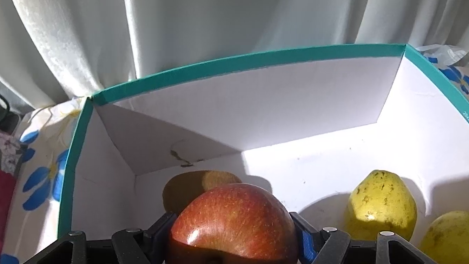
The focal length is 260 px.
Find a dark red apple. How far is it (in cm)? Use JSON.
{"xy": [233, 237], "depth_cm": 9.7}
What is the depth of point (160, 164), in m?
0.252
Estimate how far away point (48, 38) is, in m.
0.248
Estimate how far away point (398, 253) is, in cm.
7.7
